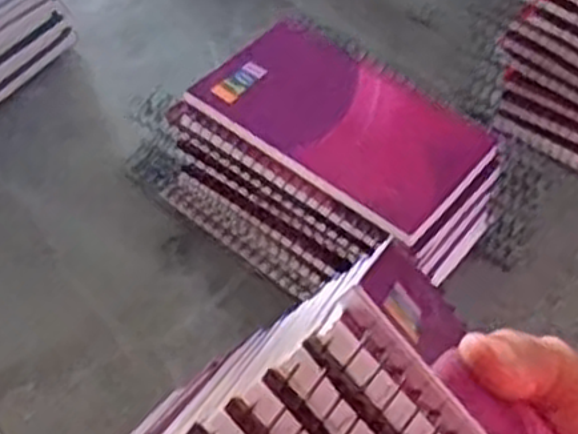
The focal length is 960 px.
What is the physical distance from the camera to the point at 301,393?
0.748ft

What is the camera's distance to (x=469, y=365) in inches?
10.69

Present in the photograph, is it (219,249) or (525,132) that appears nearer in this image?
(219,249)

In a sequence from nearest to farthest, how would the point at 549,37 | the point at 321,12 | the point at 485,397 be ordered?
the point at 485,397
the point at 549,37
the point at 321,12

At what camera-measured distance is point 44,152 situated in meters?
0.532

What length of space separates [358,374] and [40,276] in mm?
287

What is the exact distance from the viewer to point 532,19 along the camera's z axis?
0.524 metres

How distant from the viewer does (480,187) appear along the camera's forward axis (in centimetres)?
45.4

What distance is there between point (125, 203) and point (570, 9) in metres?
0.259

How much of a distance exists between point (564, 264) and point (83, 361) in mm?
244

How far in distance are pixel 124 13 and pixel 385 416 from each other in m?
0.443

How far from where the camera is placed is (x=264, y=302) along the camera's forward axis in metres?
0.486

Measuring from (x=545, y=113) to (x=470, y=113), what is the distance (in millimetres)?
46

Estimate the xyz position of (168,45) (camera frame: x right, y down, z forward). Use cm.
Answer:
(-7.4, -10.5, 58.9)

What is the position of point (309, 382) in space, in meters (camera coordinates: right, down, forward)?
(0.005, 0.038, 0.227)

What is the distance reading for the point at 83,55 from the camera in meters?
0.585

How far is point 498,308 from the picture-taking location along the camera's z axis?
1.571 feet

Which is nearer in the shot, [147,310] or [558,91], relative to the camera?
[147,310]

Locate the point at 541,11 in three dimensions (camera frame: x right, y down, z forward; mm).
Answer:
(140, -113, 517)

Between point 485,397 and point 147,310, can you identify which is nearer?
point 485,397

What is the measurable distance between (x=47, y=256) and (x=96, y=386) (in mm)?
78

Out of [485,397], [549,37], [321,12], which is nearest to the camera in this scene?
[485,397]

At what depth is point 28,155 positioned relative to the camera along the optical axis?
1.740 feet
